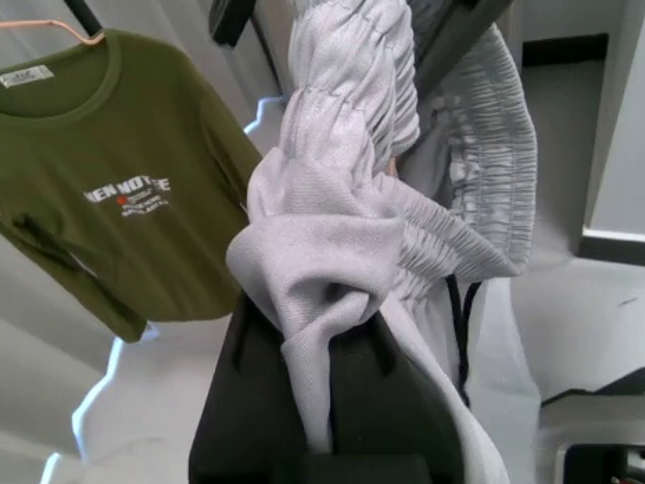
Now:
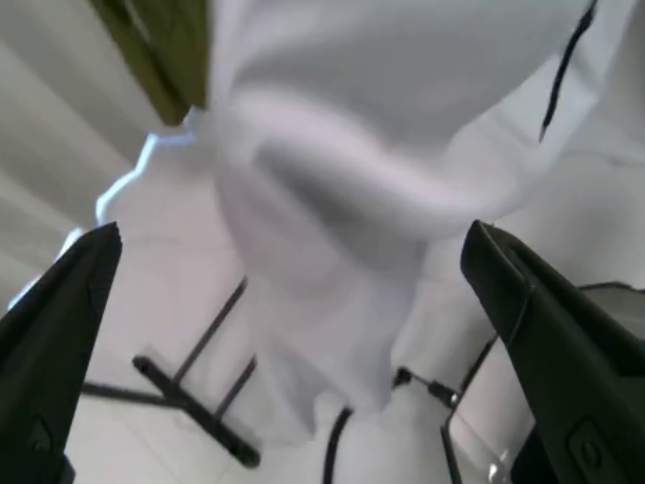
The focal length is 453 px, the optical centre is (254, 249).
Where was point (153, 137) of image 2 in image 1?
[119, 340]
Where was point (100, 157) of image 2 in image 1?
[71, 374]
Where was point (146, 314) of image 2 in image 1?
out of view
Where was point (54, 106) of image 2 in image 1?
[19, 339]
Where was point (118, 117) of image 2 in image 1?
[82, 330]
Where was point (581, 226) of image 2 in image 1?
[528, 332]
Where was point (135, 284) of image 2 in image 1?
out of view
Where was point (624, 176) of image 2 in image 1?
[545, 278]
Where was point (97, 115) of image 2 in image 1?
[62, 335]
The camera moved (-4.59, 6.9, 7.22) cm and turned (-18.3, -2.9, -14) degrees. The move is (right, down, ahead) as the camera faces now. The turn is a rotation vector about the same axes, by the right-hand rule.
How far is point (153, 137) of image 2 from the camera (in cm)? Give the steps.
Match in image 1: (119, 340)
Lens distortion: small
With the camera's turn undone = (119, 340) rotated by (18.3, 2.9, 14) degrees = (144, 163)
Disparity in y = 163 - 137 = 26 px
Pixels from centre = 163 - 249 = -86 px
Depth = (focal length × move down - pixels from centre × move ahead) / disparity = (453 × 6.9 - (-86) × 7.22) / 26 = (3125.7 - (-620.92)) / 26 = 3746.62 / 26 = 144.1 cm
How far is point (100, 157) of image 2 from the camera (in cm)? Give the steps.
Match in image 1: (71, 374)
Lens distortion: small
With the camera's turn undone = (71, 374) rotated by (18.3, 2.9, 14) degrees = (94, 184)
Disparity in y = 184 - 157 = 27 px
Pixels from centre = 184 - 249 = -65 px
Depth = (focal length × move down - pixels from centre × move ahead) / disparity = (453 × 6.9 - (-65) × 7.22) / 27 = (3125.7 - (-469.3)) / 27 = 3595 / 27 = 133.1 cm
